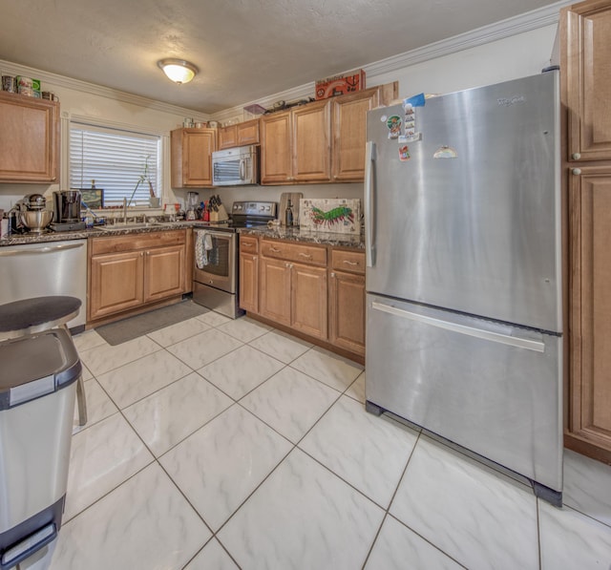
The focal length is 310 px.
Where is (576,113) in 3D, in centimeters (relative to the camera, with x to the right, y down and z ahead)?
(116, -74, 134)

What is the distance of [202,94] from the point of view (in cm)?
352

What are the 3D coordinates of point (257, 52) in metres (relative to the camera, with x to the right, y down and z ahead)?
(-0.39, -1.89, 2.53)

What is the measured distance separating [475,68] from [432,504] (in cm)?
282

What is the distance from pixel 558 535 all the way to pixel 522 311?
83cm

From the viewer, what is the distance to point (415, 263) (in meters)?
1.53

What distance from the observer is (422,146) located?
4.73ft

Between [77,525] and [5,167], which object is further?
[5,167]

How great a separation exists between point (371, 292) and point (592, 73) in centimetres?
132

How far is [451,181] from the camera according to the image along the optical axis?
4.52 ft

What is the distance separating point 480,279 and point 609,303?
0.55 m

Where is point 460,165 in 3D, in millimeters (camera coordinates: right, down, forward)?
(670, -515, 1347)

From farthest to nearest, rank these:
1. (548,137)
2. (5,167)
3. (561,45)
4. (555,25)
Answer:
(5,167)
(555,25)
(561,45)
(548,137)

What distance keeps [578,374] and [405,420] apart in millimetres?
849

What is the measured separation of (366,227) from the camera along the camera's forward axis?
1684mm

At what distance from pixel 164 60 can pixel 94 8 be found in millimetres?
705

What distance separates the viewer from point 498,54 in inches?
87.7

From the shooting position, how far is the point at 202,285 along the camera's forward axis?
3604 millimetres

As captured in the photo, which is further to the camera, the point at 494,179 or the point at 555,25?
the point at 555,25

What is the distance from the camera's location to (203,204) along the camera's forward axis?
169 inches

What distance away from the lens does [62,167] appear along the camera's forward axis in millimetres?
3168

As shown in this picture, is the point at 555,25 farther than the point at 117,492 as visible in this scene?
Yes

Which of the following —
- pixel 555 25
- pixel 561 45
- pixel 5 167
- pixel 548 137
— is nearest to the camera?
pixel 548 137
